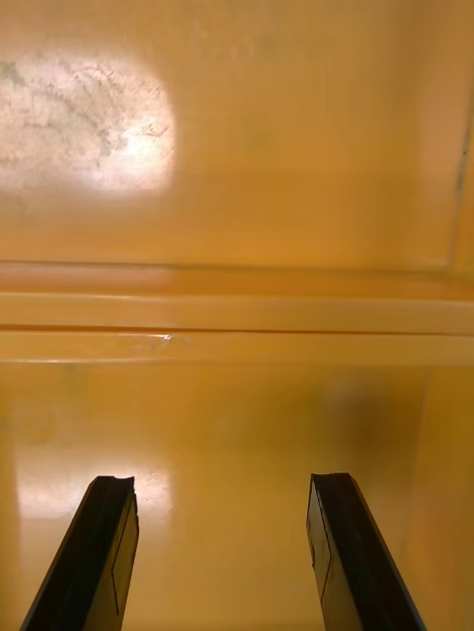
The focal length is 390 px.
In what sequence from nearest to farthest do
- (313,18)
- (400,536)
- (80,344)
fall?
(80,344)
(313,18)
(400,536)

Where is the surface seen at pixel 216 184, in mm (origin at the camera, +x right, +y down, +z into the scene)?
(-6, -68, 217)

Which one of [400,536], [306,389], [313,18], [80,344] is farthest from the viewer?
[400,536]

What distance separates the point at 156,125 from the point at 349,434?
221 millimetres

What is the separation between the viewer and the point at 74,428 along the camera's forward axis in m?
0.250

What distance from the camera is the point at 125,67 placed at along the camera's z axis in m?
0.203

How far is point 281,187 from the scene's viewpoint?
0.715 ft

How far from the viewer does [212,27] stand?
19.9 centimetres

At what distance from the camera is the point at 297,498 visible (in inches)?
10.36

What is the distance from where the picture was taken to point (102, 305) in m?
0.166

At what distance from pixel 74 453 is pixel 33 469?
32mm

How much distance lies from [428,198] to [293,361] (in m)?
0.130

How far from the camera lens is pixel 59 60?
202 mm

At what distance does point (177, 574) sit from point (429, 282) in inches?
10.32

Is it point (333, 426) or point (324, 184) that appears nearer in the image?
point (324, 184)

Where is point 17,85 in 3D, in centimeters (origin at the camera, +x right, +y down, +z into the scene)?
(-11.2, -11.7, 20.4)

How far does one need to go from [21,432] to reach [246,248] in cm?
18.7

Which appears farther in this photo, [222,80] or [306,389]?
[306,389]

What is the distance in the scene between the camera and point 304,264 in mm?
228

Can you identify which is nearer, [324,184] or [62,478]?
[324,184]

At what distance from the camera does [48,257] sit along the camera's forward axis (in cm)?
22.5

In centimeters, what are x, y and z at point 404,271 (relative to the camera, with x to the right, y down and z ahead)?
(10.5, -2.0, 22.9)

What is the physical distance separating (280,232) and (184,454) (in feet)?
0.509
